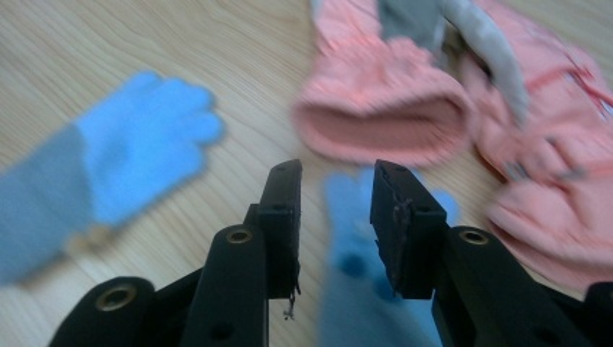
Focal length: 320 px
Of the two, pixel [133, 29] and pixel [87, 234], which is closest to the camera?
pixel [87, 234]
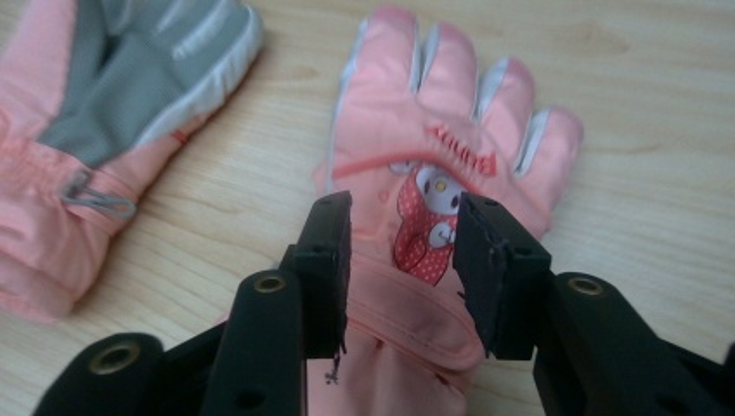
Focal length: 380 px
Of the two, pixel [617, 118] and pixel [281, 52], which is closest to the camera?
pixel [617, 118]
